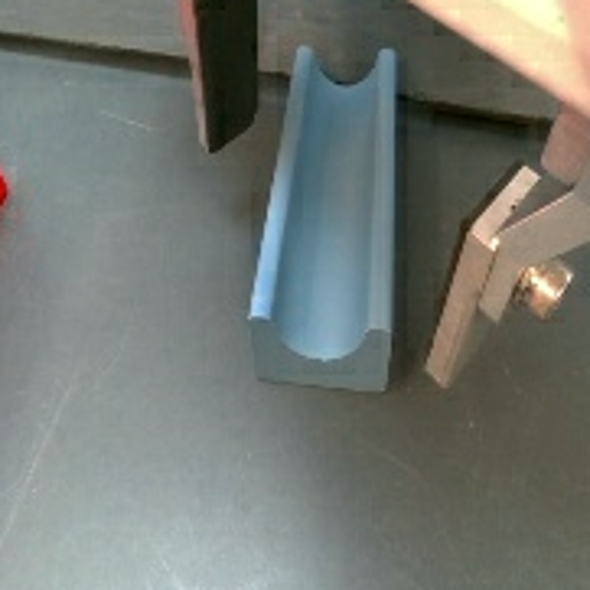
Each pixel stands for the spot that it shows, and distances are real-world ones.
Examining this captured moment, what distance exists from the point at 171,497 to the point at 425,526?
0.067 metres

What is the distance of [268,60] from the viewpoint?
0.217m

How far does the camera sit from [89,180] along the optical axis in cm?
20.2

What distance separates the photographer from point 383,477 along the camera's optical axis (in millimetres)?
135

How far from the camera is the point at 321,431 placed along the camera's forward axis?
14.3 centimetres

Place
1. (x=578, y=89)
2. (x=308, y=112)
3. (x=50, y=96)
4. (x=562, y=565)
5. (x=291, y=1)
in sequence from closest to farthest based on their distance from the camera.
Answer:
(x=578, y=89), (x=562, y=565), (x=308, y=112), (x=291, y=1), (x=50, y=96)

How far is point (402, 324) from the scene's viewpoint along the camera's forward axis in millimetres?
160

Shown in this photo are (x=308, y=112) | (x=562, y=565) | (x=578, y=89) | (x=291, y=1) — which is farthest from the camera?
(x=291, y=1)

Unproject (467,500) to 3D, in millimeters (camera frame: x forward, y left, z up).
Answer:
(131, -45, -40)

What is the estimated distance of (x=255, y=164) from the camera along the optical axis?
0.201 meters

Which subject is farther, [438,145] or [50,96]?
[50,96]

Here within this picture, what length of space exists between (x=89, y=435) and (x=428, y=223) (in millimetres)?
122

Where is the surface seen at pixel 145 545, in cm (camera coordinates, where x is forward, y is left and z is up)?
(12.9, 3.9, -4.9)

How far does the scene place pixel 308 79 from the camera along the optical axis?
189 millimetres

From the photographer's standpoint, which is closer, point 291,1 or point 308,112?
point 308,112

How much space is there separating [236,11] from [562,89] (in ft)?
0.324

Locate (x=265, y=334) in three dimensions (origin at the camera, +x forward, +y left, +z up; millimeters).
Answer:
(139, 8, -8)

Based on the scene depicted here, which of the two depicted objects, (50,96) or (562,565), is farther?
(50,96)

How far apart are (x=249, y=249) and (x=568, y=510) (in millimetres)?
113

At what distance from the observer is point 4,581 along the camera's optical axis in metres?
0.126

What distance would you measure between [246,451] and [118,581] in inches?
1.60

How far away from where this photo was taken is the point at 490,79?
196mm

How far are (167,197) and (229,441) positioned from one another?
8.4 cm
